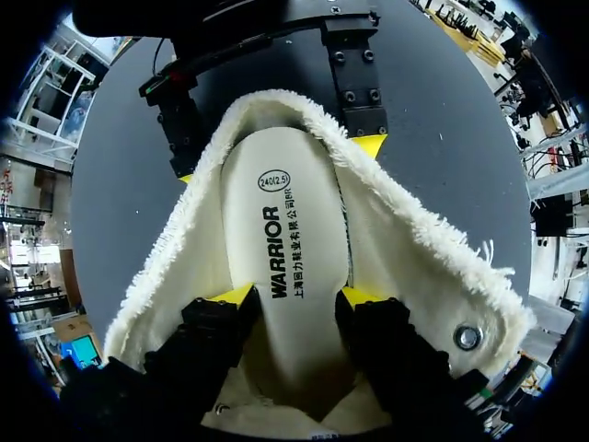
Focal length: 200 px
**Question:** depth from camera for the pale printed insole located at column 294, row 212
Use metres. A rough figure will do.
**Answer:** 0.10 metres

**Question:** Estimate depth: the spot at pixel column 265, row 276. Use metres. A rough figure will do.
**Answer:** 0.10 metres

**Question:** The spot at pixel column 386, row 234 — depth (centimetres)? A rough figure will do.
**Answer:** 7 centimetres

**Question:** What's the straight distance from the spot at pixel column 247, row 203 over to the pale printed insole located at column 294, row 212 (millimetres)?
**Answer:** 26 millimetres

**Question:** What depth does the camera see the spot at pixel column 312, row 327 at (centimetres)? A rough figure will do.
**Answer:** 9 centimetres

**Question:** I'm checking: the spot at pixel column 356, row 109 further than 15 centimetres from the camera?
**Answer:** No

